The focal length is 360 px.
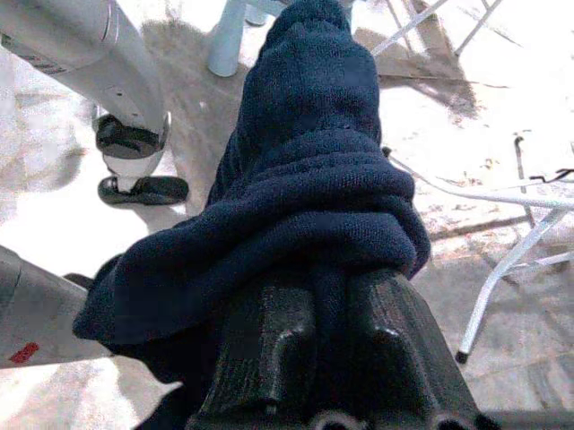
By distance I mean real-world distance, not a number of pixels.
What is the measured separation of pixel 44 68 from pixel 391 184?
13.30 inches

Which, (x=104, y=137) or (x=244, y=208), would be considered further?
(x=104, y=137)

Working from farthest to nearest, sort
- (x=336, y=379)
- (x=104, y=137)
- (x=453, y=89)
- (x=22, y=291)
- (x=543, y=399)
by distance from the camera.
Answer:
(x=453, y=89), (x=543, y=399), (x=104, y=137), (x=22, y=291), (x=336, y=379)

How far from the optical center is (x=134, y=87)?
0.372 meters

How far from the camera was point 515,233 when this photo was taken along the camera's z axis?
1.026 meters

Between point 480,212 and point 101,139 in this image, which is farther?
point 480,212

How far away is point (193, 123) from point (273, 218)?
855mm

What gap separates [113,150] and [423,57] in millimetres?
1035

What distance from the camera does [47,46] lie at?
10.85 inches

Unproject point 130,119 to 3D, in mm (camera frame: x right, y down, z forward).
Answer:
(-184, -108, 429)

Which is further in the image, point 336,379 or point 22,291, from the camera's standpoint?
point 22,291

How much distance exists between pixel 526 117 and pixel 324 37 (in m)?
1.360

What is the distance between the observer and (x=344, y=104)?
0.312 feet

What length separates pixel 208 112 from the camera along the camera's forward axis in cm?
89.0

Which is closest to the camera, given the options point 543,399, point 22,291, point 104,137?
point 22,291

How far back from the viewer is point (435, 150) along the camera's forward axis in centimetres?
103.6

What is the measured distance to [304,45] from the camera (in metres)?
0.102

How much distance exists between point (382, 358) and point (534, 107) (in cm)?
147.0

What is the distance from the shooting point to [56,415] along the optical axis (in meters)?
0.616

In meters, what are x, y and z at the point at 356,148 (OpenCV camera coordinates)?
(0.017, -0.015, 0.086)

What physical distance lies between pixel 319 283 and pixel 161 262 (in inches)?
1.35

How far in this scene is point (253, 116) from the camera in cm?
10.1

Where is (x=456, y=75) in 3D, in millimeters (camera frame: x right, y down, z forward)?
(543, -434, 1165)
